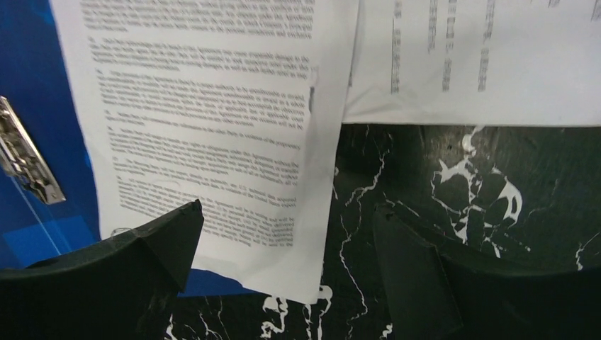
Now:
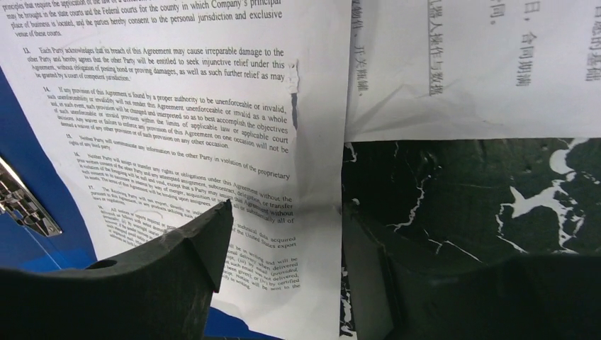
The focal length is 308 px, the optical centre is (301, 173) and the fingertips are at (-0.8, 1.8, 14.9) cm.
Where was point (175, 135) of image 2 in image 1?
[209, 115]
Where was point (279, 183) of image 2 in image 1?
[291, 152]
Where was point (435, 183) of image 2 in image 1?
[392, 156]
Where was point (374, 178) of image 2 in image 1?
[354, 151]
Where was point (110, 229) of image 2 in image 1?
[122, 199]
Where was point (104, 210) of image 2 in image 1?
[121, 181]
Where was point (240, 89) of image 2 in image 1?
[272, 82]
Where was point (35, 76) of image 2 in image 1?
[92, 60]
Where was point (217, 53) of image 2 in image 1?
[257, 56]
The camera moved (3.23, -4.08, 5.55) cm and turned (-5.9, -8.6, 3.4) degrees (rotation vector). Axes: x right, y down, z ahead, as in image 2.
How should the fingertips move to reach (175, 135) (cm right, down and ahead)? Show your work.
In image 1: (209, 115)
Lens distortion: small
With the camera's turn undone = (209, 115) rotated by (5.9, 8.6, -3.4) degrees = (252, 88)
Shift in x = 252 - 175 = 77 px
Pixels from centre = 252 - 301 = -49 px
Depth = (focal length * move right - pixels from centre * move ahead) / shift = (308 * 3.23 - (-49) * 5.55) / 77 = (994.84 - (-271.95)) / 77 = 1266.79 / 77 = 16.5 cm
Right of the camera = (x - centre x) * depth / focal length = (175 - 301) * 16.5 / 308 = -6.8 cm
Down from the camera = (y - centre y) * depth / focal length = (135 - 173) * 16.5 / 308 = -2.0 cm
From the fingertips = (right, down, depth) - fingertips = (-6.8, -2.0, 16.5) - (-0.8, 1.8, 14.9) = (-6.0, -3.8, 1.6) cm
Between the fingers? no
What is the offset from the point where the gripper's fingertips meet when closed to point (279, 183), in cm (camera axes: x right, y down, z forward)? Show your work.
In image 1: (291, 152)
Lens distortion: small
With the camera's turn undone = (291, 152) rotated by (5.9, 8.6, -3.4) degrees = (335, 119)
Shift in y = 119 - 183 = -64 px
Pixels from centre = 119 - 173 = -54 px
Depth = (focal length * move down - pixels from centre * move ahead) / shift = (308 * (-4.08) - (-54) * 5.55) / (-64) = (-1256.64 - (-299.7)) / (-64) = -956.94 / (-64) = 15.0 cm
Right of the camera = (x - centre x) * depth / focal length = (279 - 301) * 15.0 / 308 = -1.1 cm
Down from the camera = (y - centre y) * depth / focal length = (183 - 173) * 15.0 / 308 = 0.5 cm
From the fingertips = (right, down, depth) - fingertips = (-1.1, 0.5, 15.0) - (-0.8, 1.8, 14.9) = (-0.3, -1.3, 0.1) cm
Between the fingers? maybe
